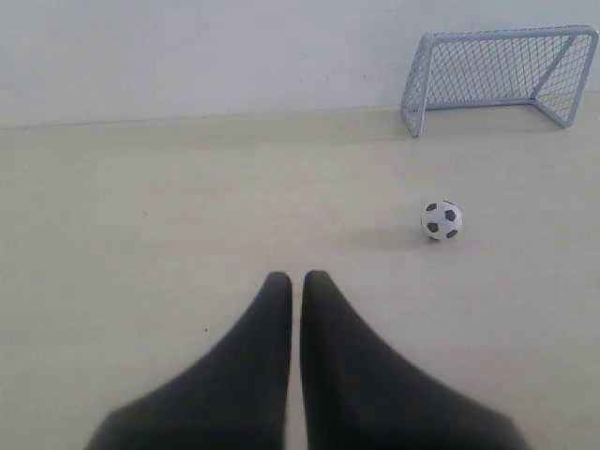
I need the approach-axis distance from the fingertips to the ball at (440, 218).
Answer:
269 mm
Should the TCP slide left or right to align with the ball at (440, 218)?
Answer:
Right
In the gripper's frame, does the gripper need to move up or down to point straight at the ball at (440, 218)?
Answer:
Down
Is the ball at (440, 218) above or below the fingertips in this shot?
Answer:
Above
